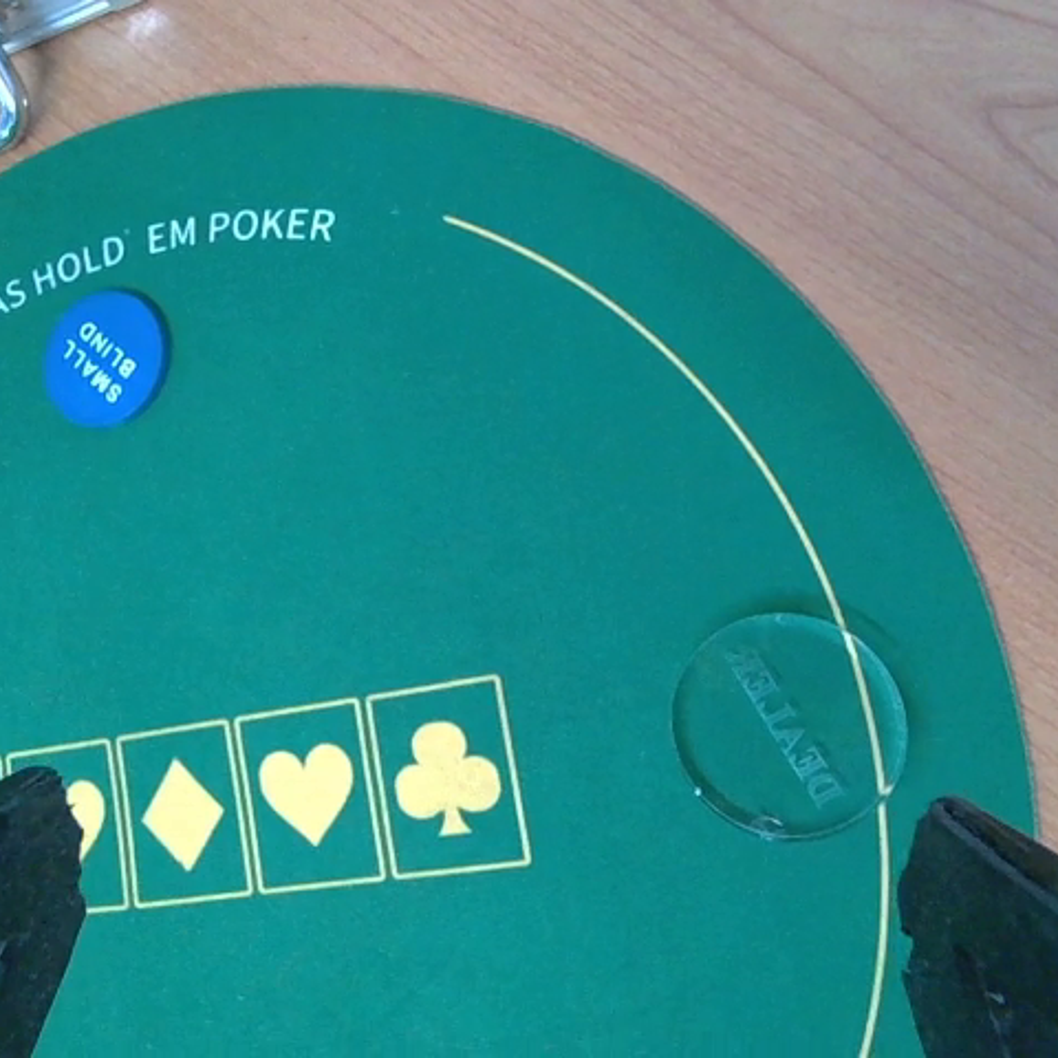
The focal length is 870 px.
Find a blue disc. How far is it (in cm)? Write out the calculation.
Position in the image: (106, 351)
Endpoints: (105, 292), (105, 426)
Size in pixels = 426 - 292 = 134 px
Actual size ~ 4.8 cm
Depth = focal length * actual size / size in pixels = 870 * 4.8 / 134 = 31.2 cm
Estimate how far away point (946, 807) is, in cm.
8.1
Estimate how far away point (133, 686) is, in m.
0.287
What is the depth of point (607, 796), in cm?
24.6
